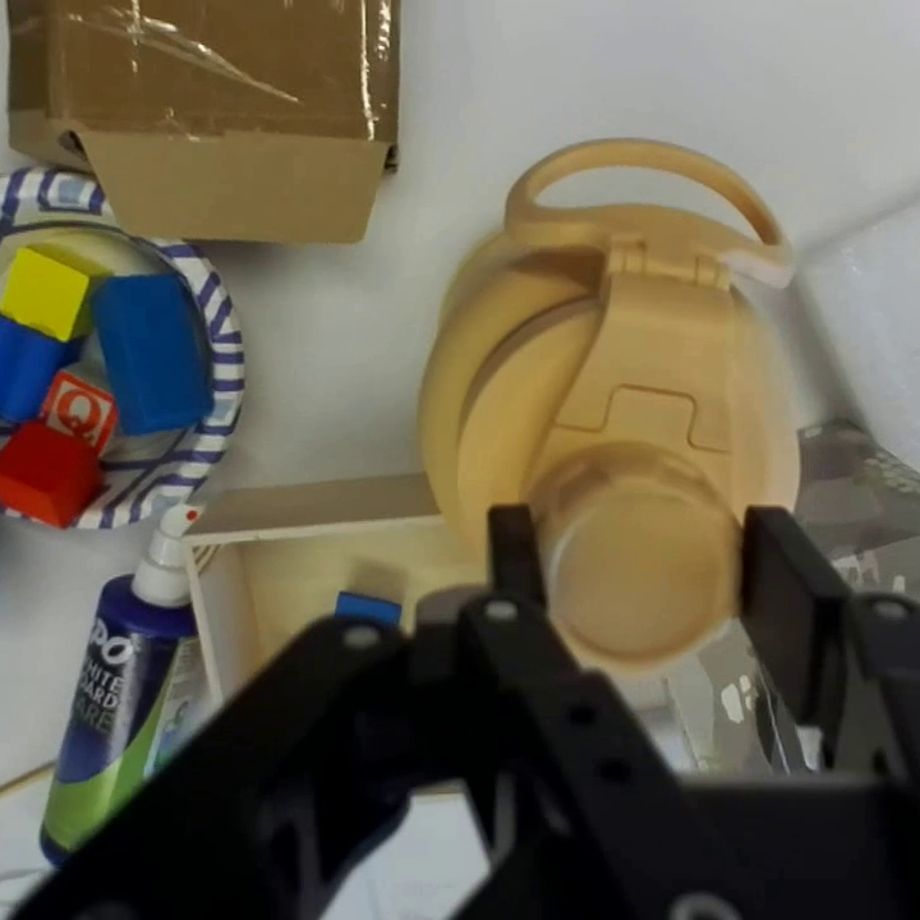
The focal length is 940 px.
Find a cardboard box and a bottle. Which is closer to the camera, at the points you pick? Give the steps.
Cardboard box: pixel (221, 100), depth ≈ 33.2 cm
Bottle: pixel (142, 681), depth ≈ 41.0 cm
Depths: 33.2 < 41.0
Answer: cardboard box
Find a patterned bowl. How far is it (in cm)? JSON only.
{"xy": [28, 206], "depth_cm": 36.8}
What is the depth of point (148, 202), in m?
0.35
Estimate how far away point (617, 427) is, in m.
0.18
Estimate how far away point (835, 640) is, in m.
0.13
